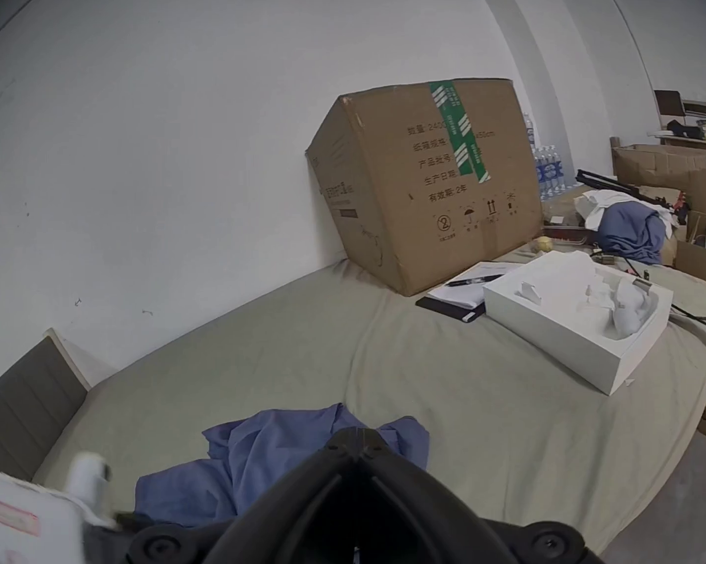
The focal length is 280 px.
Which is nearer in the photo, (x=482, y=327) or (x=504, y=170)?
(x=482, y=327)

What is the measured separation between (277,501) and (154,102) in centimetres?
141.0

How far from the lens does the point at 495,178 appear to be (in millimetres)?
666

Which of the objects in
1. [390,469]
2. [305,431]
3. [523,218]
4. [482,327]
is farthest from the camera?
[523,218]

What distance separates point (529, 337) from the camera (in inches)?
14.82

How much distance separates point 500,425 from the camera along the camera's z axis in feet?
0.898

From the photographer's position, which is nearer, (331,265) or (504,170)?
(504,170)

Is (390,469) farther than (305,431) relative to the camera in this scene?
No

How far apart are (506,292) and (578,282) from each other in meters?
0.127

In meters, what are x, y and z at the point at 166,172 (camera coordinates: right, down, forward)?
(-0.758, -0.472, 0.947)

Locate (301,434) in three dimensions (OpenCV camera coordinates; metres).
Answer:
(-0.074, 0.214, 0.354)

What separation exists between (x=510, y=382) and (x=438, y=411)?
107 millimetres

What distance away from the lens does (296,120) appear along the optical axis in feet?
3.467

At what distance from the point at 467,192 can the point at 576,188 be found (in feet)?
2.297

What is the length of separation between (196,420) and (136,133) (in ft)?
3.811

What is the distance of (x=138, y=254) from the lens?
3.209 feet

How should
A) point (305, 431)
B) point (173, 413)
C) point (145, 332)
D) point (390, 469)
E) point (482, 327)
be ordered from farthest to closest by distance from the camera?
point (145, 332)
point (173, 413)
point (482, 327)
point (305, 431)
point (390, 469)

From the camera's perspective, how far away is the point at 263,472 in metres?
0.278

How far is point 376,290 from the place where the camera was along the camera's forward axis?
30.64 inches

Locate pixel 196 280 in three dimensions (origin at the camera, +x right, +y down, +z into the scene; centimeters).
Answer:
(-66.3, -2.2, 108.3)

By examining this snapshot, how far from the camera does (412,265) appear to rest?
0.666 metres

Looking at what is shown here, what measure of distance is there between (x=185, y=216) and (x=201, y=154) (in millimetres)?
262

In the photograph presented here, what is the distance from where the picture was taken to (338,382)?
1.498 feet
